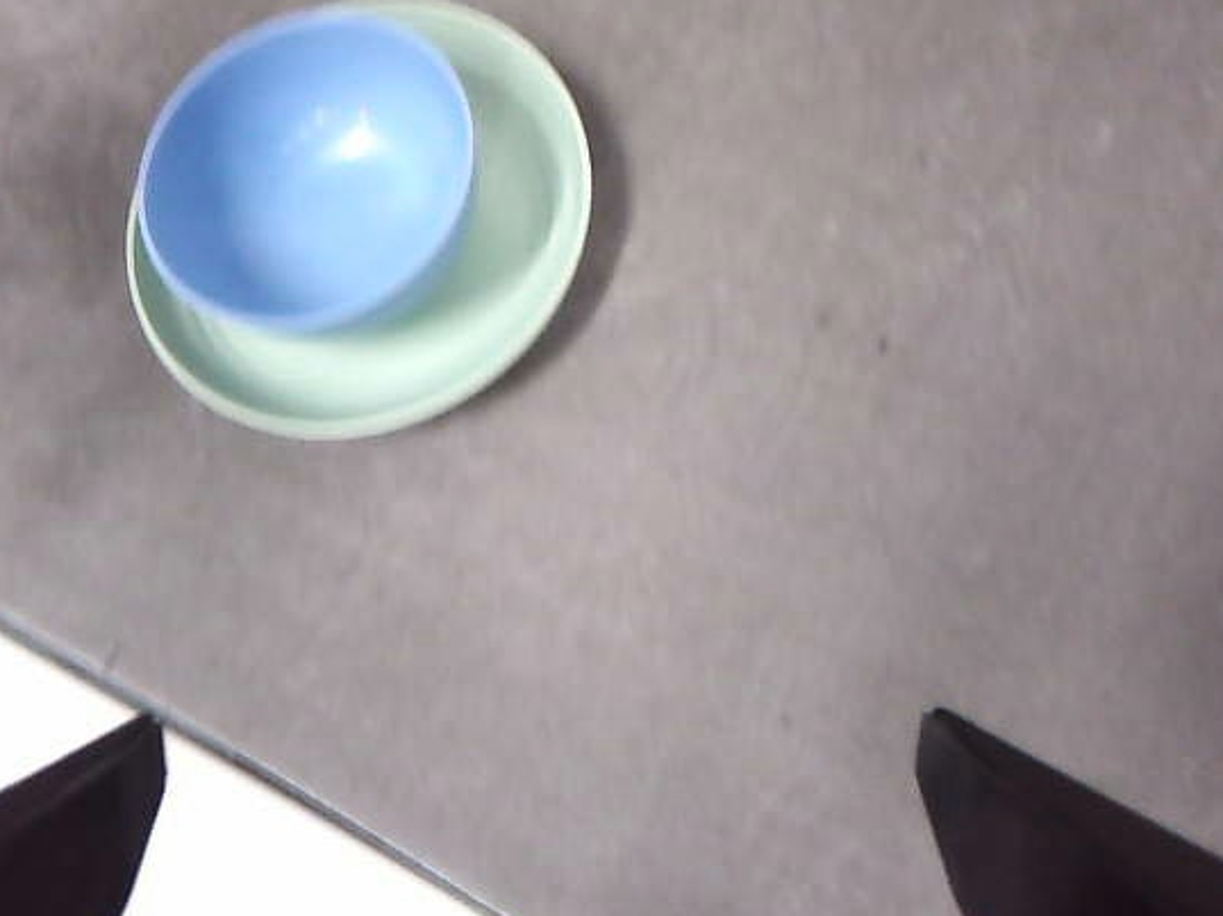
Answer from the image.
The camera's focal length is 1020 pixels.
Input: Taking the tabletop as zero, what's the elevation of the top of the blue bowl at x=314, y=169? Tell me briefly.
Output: It reaches 0.067 meters.
